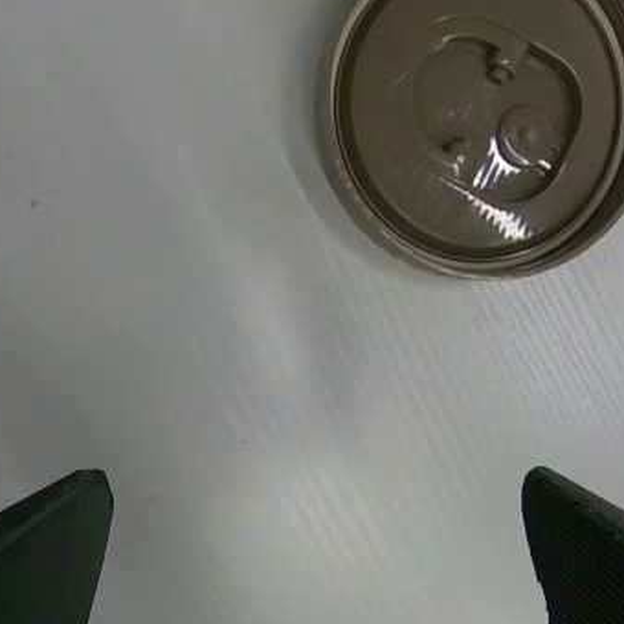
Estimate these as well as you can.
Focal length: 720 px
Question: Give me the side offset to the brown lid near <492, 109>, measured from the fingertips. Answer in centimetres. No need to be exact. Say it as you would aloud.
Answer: six centimetres to the right

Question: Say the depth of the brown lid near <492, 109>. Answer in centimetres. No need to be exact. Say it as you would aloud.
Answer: twenty-four centimetres

